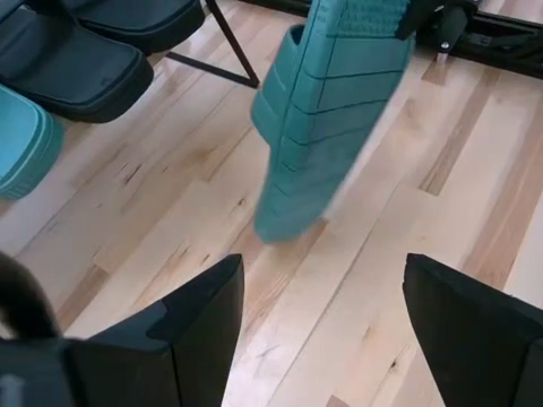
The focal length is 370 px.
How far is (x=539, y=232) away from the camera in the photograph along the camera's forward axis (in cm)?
34.7

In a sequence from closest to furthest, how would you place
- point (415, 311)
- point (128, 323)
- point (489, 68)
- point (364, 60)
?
point (128, 323) → point (415, 311) → point (364, 60) → point (489, 68)

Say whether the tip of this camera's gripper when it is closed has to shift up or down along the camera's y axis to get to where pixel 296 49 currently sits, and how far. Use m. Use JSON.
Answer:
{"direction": "up", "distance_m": 0.111}

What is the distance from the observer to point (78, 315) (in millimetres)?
401

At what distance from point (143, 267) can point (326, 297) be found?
20.6 cm

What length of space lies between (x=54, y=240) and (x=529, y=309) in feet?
1.64

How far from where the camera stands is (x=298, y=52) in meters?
0.21

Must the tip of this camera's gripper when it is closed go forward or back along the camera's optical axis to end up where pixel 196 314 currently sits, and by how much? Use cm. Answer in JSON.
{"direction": "back", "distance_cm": 4.0}

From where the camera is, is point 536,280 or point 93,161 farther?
point 93,161

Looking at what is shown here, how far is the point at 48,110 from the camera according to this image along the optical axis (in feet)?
1.05

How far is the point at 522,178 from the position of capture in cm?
37.9

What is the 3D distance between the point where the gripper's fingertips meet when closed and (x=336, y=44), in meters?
0.15

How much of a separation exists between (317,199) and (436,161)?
175 millimetres

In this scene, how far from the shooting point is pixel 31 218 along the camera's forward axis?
48.0 cm

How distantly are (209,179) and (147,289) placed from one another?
148 millimetres

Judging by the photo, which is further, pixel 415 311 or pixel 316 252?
pixel 316 252

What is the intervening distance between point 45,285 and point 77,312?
0.194 ft

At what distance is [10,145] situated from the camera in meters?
0.28

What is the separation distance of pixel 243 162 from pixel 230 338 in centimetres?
38.2

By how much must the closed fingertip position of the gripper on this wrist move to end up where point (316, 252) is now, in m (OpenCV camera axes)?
(0.031, 0.032, 0.275)

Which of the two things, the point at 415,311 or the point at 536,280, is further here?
the point at 536,280

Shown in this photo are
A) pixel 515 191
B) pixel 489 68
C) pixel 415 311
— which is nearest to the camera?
pixel 415 311

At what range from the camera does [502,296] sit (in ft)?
0.24

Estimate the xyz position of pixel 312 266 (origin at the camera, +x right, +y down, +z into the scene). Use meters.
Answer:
(0.043, 0.065, 0.376)

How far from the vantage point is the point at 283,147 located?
0.25 metres

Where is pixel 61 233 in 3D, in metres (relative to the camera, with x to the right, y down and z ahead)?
(-0.255, 0.037, 0.460)

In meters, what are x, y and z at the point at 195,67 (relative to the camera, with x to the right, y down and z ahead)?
(-0.116, -0.210, 0.572)
